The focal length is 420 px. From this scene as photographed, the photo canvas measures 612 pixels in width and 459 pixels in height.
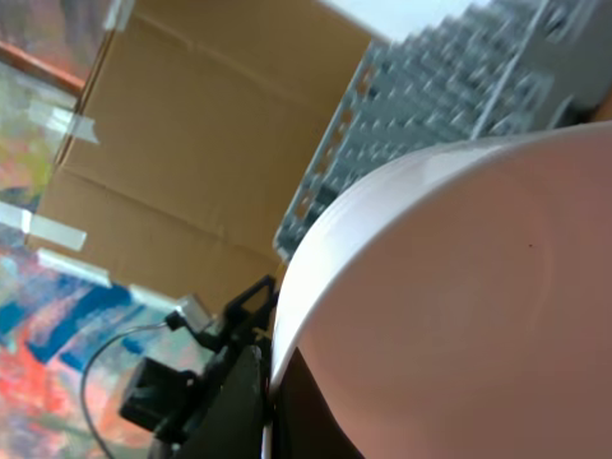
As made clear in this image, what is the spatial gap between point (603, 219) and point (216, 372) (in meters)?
0.433

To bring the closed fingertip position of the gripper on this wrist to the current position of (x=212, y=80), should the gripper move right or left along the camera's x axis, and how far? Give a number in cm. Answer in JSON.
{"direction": "left", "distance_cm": 20.7}

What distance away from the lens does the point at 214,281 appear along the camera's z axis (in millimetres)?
1058

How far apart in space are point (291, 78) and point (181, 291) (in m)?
0.595

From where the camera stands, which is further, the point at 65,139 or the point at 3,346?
the point at 3,346

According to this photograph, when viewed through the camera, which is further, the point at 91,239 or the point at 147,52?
the point at 91,239

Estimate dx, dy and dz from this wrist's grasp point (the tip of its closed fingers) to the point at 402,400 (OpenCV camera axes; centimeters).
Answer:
(4.3, 2.5, 5.2)

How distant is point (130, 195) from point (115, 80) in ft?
0.865

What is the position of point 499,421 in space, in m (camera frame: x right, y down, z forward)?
(0.066, 0.066, 0.148)

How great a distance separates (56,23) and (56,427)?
1032 millimetres

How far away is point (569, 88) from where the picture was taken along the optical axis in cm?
42.1

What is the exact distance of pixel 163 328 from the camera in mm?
1056

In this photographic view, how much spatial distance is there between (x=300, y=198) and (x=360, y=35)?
0.429m

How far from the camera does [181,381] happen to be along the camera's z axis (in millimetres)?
472

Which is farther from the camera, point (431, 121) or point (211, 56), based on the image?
point (211, 56)

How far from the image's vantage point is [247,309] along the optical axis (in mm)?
542

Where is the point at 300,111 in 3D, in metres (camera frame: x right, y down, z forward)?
(-0.016, -0.282, 0.993)

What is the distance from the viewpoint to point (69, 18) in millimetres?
847

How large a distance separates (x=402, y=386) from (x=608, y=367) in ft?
0.209

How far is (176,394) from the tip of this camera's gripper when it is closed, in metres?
0.422

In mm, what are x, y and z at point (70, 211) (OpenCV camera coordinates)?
(-566, -45, 942)

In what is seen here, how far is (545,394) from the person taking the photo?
0.481 feet

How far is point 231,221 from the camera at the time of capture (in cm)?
102.5

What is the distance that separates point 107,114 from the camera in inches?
35.71

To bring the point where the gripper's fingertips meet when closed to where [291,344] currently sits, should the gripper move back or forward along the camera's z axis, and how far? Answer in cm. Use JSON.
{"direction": "back", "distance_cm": 1.7}

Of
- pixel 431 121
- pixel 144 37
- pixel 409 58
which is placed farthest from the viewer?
pixel 144 37

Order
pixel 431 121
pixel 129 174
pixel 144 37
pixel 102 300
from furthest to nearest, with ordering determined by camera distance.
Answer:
pixel 102 300
pixel 129 174
pixel 144 37
pixel 431 121
